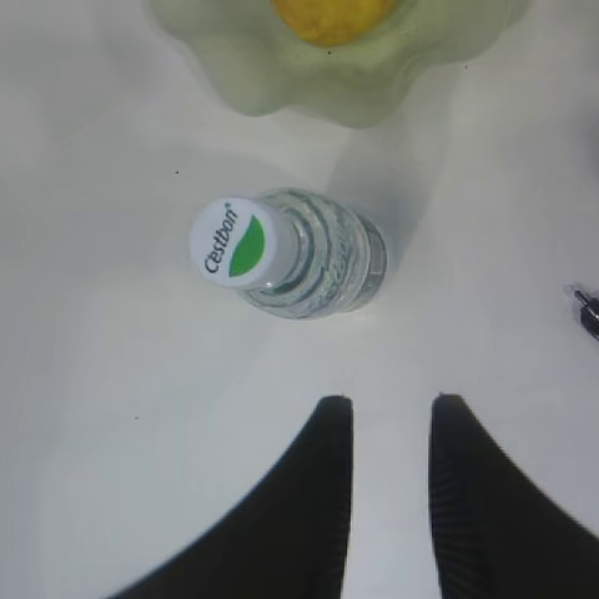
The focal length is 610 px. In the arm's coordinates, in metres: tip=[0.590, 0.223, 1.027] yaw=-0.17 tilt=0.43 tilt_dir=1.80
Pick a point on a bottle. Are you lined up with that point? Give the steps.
Bottle: pixel (296, 252)
Where the gripper would land: (457, 345)
Gap right in the picture ~ -0.049 m
Gap up in the picture ~ 0.043 m
Picture right, in the arm's axes = (cos(yaw), sin(yaw)) = (cos(-0.17), sin(-0.17)) = (0.986, -0.169)
Picture up, in the arm's axes = (-sin(yaw), cos(yaw)) = (0.169, 0.986)
Move = gap right * picture right + gap up * picture up = -0.049 * (0.986, -0.169) + 0.043 * (0.169, 0.986) = (-0.041, 0.051) m
Goal = tip + move = (0.590, 0.223) + (-0.041, 0.051) = (0.549, 0.274) m
Distance to move = sqrt((-0.041)**2 + 0.051**2) = 0.065 m
Lined up (within 0.02 m)? 0.065 >= 0.02, so no
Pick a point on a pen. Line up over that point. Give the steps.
Pen: pixel (598, 318)
Where the gripper would land: (457, 345)
Gap right in the picture ~ 0.078 m
Gap up in the picture ~ 0.017 m
Picture right, in the arm's axes = (cos(yaw), sin(yaw)) = (cos(-0.17), sin(-0.17)) = (0.986, -0.169)
Picture up, in the arm's axes = (-sin(yaw), cos(yaw)) = (0.169, 0.986)
Move = gap right * picture right + gap up * picture up = 0.078 * (0.986, -0.169) + 0.017 * (0.169, 0.986) = (0.080, 0.004) m
Goal = tip + move = (0.590, 0.223) + (0.080, 0.004) = (0.670, 0.227) m
Distance to move = sqrt(0.080**2 + 0.004**2) = 0.080 m
Lined up before moving (within 0.02 m)? 0.080 >= 0.02, so no
